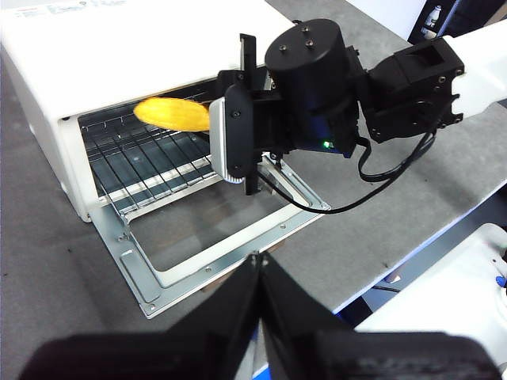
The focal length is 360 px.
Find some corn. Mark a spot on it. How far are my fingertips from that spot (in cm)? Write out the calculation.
Where the fingertips would meet: pixel (262, 276), depth: about 12.3 cm
Corn: pixel (173, 114), depth: about 35.6 cm
Forward = object depth - fingertip depth = 35.6 - 12.3 = 23.3 cm
Right of the fingertips: about -8.6 cm
Down from the fingertips: about -10.5 cm
Total distance = sqrt(forward^2 + right^2 + down^2) = sqrt(23.3^2 + (-8.6)^2 + (-10.5)^2) = 27.0 cm
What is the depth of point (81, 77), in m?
0.362
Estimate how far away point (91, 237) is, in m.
0.471
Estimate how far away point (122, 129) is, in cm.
53.5
